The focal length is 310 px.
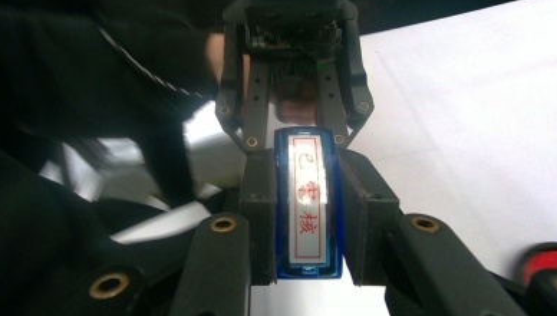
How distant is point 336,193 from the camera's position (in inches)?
3.44

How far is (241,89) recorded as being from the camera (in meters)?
0.167

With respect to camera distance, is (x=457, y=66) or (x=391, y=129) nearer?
(x=391, y=129)

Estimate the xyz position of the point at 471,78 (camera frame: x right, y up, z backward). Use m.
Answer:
(0.229, 0.095, -0.369)

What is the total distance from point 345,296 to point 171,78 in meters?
0.226

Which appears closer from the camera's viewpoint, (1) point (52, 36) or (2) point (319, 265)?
(2) point (319, 265)

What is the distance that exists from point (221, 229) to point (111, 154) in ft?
5.645

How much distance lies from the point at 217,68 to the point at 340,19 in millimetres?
117

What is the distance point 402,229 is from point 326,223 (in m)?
0.021

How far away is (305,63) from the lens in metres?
0.170

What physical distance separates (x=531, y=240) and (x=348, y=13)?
0.724 feet

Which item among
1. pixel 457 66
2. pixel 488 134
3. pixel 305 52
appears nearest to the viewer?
pixel 305 52

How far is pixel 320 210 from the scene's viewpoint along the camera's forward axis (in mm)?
84

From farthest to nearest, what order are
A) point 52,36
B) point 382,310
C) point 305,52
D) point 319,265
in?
point 52,36 → point 382,310 → point 305,52 → point 319,265

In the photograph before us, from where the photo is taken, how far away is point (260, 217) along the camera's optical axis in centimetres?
7.5

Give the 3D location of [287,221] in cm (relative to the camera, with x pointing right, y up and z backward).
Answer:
(0.2, -1.7, -8.3)

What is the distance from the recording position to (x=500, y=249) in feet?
0.777

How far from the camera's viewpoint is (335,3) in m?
0.148

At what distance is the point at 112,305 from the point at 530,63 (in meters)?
0.470

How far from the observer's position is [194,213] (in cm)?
36.5

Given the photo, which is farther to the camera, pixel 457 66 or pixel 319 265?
pixel 457 66

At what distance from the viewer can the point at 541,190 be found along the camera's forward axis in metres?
0.261

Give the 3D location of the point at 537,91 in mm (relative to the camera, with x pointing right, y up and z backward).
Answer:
(279, 72, -335)
